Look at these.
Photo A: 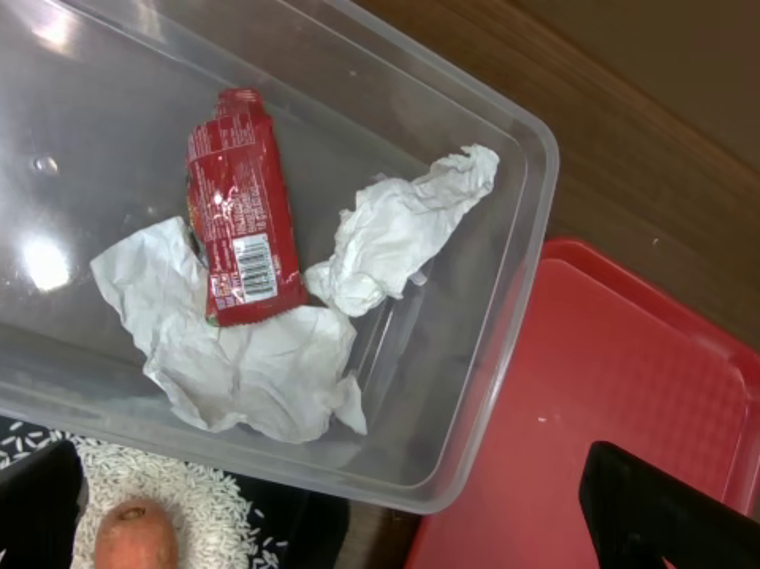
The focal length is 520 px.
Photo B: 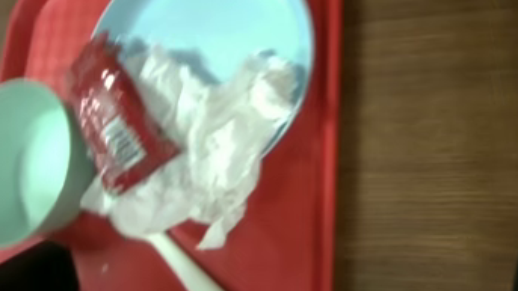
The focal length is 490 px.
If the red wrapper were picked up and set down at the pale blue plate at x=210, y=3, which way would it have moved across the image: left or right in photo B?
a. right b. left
a
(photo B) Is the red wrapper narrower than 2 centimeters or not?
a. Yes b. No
b
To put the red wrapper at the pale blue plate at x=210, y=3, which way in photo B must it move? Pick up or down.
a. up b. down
a
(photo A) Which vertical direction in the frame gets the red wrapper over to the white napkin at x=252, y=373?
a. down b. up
a
